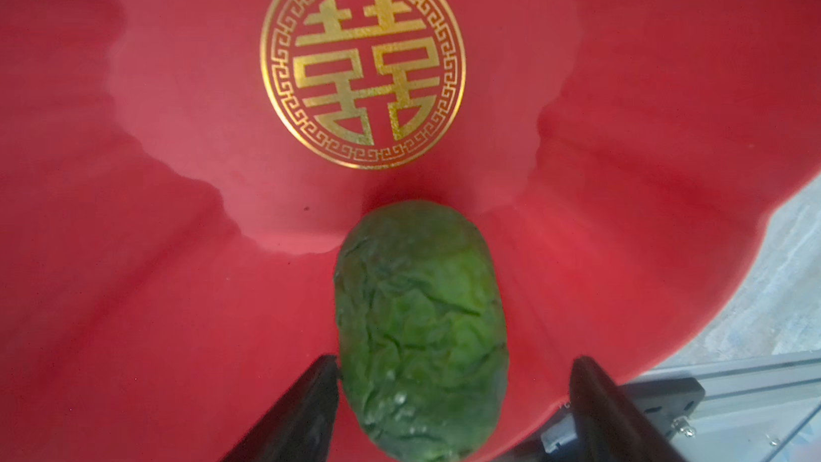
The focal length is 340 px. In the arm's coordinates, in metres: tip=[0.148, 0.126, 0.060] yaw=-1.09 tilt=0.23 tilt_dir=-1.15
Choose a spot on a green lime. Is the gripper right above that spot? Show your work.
Green lime: pixel (420, 329)
Where the gripper would land: (462, 375)
Error right in the picture ≈ -0.010 m
Error up in the picture ≈ 0.017 m
Picture right, in the arm's axes = (cos(yaw), sin(yaw)) = (cos(-1.09), sin(-1.09)) = (0.462, -0.887)
Picture up, in the arm's axes = (-sin(yaw), cos(yaw)) = (0.887, 0.462)
Move = error right × picture right + error up × picture up = -0.010 × (0.462, -0.887) + 0.017 × (0.887, 0.462) = (0.010, 0.017) m
Goal = tip + move = (0.148, 0.126) + (0.010, 0.017) = (0.158, 0.143) m
Distance to move = √(0.010² + 0.017²) = 0.01972 m
Lined up (within 0.02 m)? 0.01972 < 0.02, so yes
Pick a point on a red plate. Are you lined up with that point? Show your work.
Red plate: pixel (154, 246)
Where the gripper would land: (462, 375)
Error right in the picture ≈ -0.089 m
Error up in the picture ≈ 0.024 m
Picture right, in the arm's axes = (cos(yaw), sin(yaw)) = (cos(-1.09), sin(-1.09)) = (0.462, -0.887)
Picture up, in the arm's axes = (-sin(yaw), cos(yaw)) = (0.887, 0.462)
Move = error right × picture right + error up × picture up = -0.089 × (0.462, -0.887) + 0.024 × (0.887, 0.462) = (-0.020, 0.090) m
Goal = tip + move = (0.148, 0.126) + (-0.020, 0.090) = (0.128, 0.216) m
Distance to move = √((-0.020)² + 0.090²) = 0.092 m
Lined up (within 0.02 m)? 0.092 ≥ 0.02, so no
